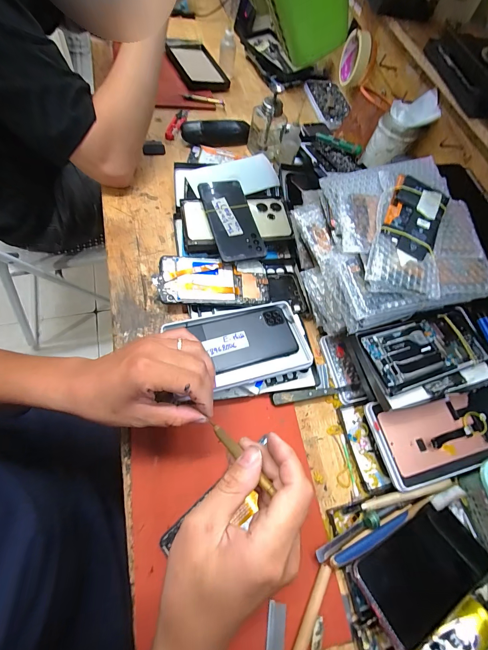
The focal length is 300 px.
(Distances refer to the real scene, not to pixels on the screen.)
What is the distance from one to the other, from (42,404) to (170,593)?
0.187m

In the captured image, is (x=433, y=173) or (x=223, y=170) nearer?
(x=433, y=173)

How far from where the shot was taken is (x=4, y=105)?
0.413 metres

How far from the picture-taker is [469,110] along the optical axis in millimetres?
394

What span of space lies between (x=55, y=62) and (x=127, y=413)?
1.506 ft

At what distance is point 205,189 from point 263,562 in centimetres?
47.7

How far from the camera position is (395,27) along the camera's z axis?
48.3cm

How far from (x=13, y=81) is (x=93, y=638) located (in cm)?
66.3

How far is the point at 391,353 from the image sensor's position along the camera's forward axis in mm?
370

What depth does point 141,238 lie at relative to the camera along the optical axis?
48.6cm

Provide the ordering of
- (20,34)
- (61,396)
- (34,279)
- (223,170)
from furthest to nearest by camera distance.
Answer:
(34,279) → (223,170) → (20,34) → (61,396)

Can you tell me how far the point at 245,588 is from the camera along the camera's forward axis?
179 mm

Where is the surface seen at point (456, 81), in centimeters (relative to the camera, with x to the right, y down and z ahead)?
(29.5, -33.7, 41.0)

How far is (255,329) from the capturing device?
1.366ft

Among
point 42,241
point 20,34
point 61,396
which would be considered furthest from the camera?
point 42,241

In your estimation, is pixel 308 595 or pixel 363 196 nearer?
pixel 308 595

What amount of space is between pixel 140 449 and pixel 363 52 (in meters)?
0.835

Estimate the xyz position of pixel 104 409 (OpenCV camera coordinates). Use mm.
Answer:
(-122, 73, 271)

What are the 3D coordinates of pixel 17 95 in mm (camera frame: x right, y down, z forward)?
(-295, -300, 398)

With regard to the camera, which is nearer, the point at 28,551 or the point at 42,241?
the point at 28,551

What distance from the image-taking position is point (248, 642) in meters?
0.300

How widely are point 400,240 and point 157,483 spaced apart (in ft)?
1.269

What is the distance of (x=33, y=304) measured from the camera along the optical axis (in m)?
1.069
